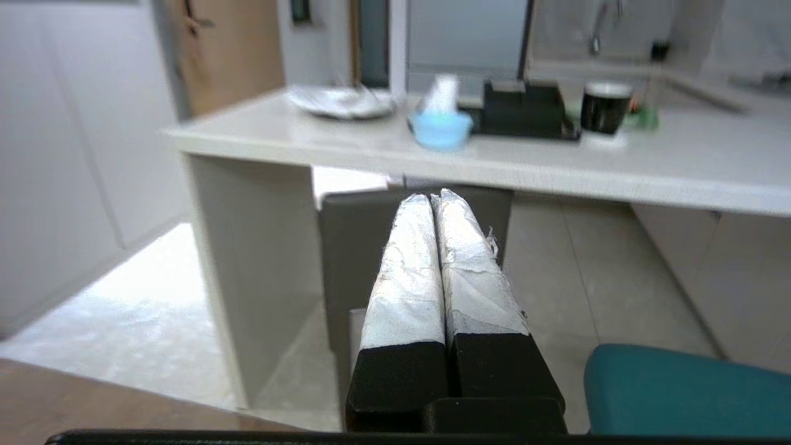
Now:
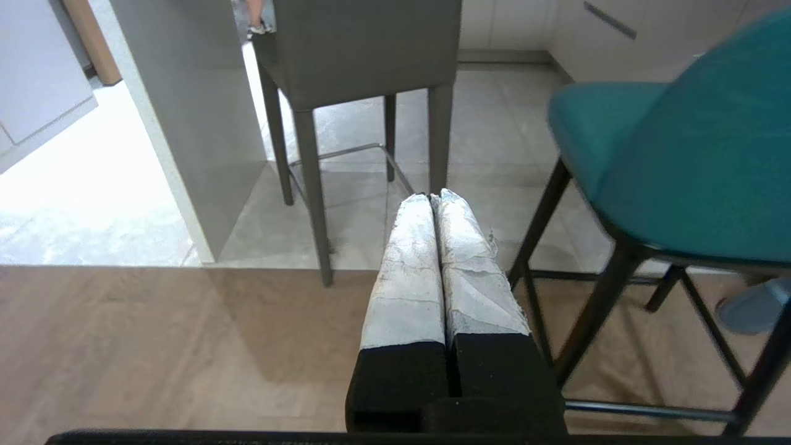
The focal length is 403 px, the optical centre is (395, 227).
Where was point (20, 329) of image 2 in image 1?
out of view
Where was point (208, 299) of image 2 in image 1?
out of view
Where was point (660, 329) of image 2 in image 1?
out of view
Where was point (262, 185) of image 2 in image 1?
[312, 323]
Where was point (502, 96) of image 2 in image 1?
[571, 245]
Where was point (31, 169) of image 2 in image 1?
[127, 272]
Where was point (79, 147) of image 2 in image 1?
[170, 255]
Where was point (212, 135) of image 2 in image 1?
[270, 286]
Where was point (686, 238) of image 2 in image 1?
out of view
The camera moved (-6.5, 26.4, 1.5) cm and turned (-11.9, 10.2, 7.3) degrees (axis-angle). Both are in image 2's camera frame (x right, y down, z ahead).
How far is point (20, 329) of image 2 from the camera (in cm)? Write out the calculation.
Match in image 1: out of view, so can't triangulate
Estimated depth ≈ 103.6 cm
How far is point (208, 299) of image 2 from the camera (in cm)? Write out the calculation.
Match in image 1: out of view, so can't triangulate
Estimated depth ≈ 111.3 cm
